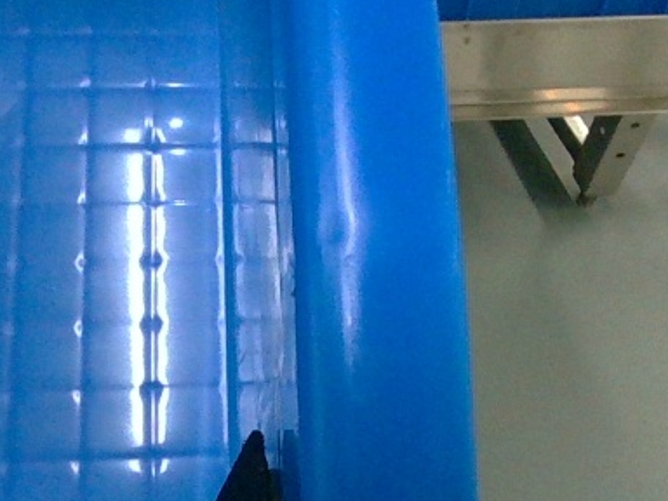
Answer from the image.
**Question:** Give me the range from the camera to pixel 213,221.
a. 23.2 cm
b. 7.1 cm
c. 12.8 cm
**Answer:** a

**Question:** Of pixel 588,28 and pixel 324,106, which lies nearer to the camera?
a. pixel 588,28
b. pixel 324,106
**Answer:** b

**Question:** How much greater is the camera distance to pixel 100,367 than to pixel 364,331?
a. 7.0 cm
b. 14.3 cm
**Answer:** b

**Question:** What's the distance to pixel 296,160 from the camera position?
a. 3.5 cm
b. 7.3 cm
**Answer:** b

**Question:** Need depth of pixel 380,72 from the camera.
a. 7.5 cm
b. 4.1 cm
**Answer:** a

